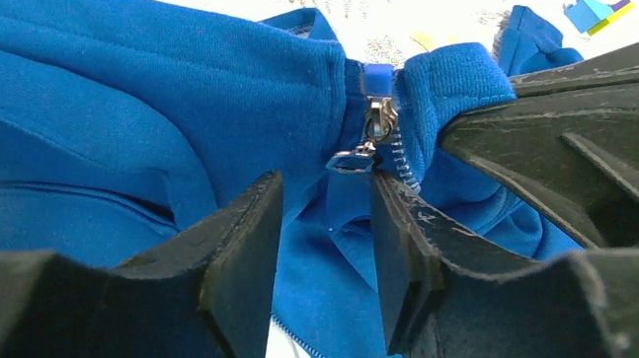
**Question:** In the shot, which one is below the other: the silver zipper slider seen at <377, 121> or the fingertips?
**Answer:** The fingertips appear below the silver zipper slider seen at <377, 121> in the shot.

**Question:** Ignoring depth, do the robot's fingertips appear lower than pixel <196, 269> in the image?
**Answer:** No.

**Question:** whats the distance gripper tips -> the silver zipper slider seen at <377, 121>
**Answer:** Around 3.4 centimeters to the silver zipper slider seen at <377, 121>.

